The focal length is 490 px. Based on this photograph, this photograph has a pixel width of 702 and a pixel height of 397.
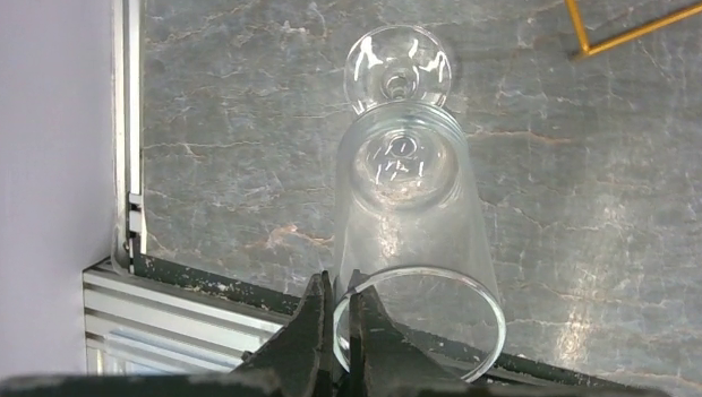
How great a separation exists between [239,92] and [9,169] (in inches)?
7.63

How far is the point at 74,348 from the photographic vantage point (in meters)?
0.504

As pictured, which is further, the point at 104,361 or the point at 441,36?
the point at 104,361

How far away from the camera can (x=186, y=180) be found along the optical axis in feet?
1.452

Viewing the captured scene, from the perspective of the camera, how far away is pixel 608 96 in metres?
0.344

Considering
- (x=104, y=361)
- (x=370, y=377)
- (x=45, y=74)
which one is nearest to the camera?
(x=370, y=377)

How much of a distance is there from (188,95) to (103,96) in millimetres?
113

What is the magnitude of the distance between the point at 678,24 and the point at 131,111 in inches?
17.01

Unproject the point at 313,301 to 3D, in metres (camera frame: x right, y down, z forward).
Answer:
(-0.009, 0.025, 0.117)

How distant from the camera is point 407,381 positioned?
7.3 cm

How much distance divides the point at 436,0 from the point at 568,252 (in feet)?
0.698

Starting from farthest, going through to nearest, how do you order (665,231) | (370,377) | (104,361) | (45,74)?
(104,361)
(45,74)
(665,231)
(370,377)

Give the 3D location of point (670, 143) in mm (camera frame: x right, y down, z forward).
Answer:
(222, -38, 341)

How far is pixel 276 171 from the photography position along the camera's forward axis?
0.419 m

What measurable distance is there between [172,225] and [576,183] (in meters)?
0.349

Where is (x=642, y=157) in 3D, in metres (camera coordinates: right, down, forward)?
(0.206, -0.029, 0.347)

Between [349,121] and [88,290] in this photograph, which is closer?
[349,121]

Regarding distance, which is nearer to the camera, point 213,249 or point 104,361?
point 213,249

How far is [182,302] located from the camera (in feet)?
1.561

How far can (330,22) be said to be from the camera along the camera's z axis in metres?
0.378

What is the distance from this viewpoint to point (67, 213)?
0.461 metres

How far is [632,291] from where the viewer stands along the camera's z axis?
37.0 centimetres

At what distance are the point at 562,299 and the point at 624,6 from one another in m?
0.215
